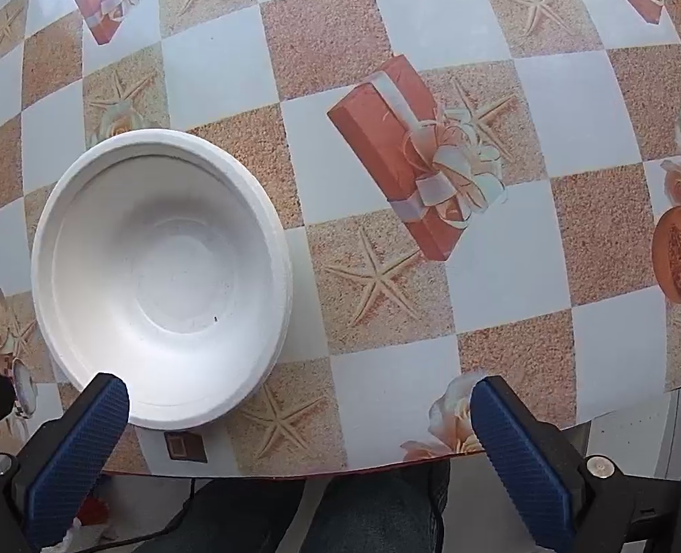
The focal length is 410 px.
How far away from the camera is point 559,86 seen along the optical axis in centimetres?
17.9

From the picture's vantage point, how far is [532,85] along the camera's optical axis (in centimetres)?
18.2

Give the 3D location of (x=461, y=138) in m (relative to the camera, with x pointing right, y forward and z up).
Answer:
(0.060, 0.188, 0.066)

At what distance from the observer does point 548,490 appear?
2.67 inches

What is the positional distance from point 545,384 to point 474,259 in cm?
7.6

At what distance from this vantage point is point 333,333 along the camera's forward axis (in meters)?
0.202

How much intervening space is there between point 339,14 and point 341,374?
0.189 metres

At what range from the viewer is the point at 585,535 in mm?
51

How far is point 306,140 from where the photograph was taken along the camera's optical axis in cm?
19.7

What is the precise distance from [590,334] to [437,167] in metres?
0.118

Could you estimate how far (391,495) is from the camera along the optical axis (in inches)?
13.41

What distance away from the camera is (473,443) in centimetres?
19.6

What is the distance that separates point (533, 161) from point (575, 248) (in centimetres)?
4.8

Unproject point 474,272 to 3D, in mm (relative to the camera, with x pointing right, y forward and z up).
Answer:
(65, 193, 2)

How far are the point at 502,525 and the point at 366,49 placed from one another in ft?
3.133

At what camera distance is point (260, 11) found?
0.193 metres

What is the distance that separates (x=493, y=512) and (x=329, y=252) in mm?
847

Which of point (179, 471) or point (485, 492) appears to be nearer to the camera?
point (179, 471)

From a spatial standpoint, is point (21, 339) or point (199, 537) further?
point (199, 537)

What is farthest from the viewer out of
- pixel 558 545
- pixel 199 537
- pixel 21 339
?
pixel 199 537

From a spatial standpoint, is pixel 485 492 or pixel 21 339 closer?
pixel 21 339

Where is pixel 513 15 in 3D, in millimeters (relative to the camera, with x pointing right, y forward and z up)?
(99, 179, 139)

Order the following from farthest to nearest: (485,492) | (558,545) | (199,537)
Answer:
(485,492) → (199,537) → (558,545)
